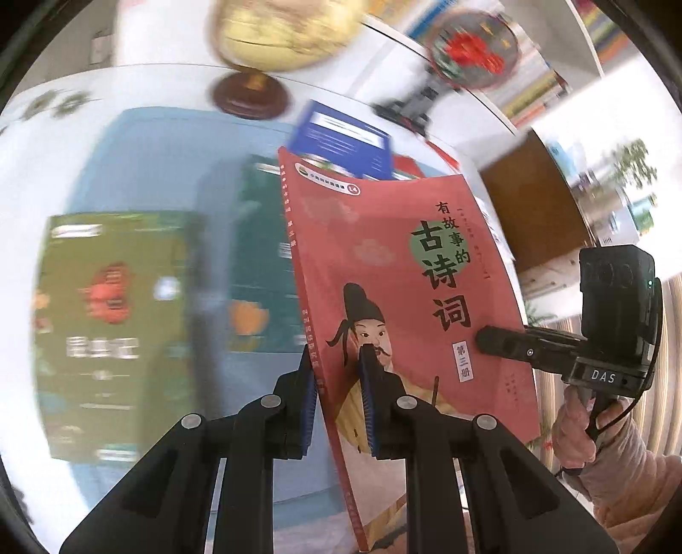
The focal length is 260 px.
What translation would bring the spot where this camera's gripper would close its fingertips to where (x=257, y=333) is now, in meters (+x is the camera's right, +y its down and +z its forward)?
(-0.067, 0.006, 0.082)

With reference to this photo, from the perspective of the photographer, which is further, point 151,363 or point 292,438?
point 151,363

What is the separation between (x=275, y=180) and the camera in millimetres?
270

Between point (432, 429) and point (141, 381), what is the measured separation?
198 mm

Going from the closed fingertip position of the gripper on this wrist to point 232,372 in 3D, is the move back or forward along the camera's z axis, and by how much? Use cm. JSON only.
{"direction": "forward", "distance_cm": 6.0}

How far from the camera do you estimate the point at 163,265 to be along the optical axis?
0.186 m

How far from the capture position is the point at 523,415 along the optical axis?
12.2cm

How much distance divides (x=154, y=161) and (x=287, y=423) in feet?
0.934

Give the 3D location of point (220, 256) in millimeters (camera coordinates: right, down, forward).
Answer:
(-103, -25, 216)

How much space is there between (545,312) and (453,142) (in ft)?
4.925

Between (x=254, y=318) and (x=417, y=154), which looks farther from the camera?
(x=417, y=154)

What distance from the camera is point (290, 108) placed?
34.0cm

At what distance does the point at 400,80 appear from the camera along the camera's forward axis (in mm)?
393

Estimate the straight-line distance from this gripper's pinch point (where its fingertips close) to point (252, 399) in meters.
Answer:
0.109

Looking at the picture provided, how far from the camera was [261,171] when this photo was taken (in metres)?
0.266

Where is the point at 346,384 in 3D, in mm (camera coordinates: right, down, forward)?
(4, 44, 111)

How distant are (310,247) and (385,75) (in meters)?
0.474

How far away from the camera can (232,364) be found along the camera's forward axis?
0.633 feet

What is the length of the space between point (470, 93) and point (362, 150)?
359 millimetres

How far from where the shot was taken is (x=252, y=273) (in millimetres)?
227

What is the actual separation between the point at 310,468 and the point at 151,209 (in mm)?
272

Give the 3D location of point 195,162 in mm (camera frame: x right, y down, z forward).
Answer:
(-153, -132, 231)

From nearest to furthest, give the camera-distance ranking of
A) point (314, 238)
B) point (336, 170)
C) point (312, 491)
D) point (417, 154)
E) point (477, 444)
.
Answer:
1. point (477, 444)
2. point (314, 238)
3. point (312, 491)
4. point (336, 170)
5. point (417, 154)

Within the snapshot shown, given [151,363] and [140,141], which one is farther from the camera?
[140,141]

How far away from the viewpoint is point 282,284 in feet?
0.784

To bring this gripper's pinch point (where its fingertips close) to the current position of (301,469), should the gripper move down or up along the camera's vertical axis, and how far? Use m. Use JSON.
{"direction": "down", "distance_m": 0.121}

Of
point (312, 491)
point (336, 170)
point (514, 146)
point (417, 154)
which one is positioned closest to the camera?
point (312, 491)
